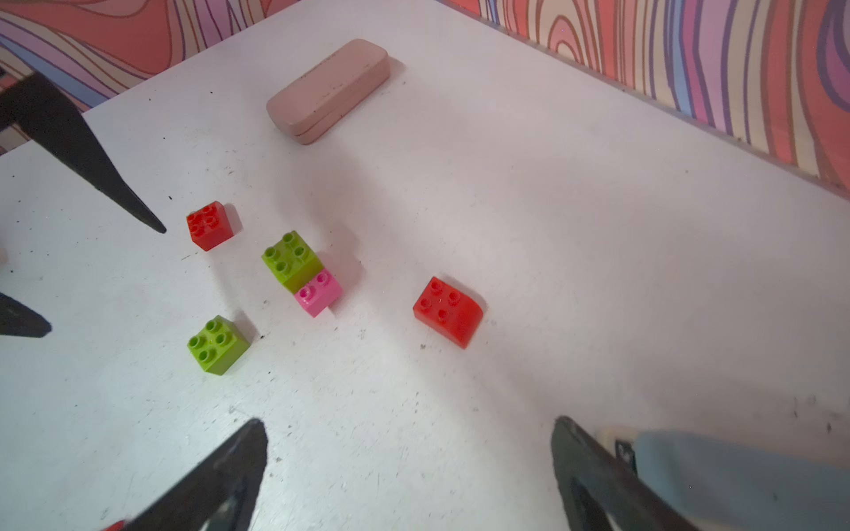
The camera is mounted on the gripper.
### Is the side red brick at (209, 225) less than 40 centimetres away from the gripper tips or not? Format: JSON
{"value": true}

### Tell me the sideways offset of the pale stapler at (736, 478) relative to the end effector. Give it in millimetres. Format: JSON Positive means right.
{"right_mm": 144}

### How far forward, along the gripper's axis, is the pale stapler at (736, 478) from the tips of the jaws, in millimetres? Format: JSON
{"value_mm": 17}

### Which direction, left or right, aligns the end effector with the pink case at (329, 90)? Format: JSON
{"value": "left"}

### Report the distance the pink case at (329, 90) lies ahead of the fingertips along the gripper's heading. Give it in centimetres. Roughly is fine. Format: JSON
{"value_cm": 35}

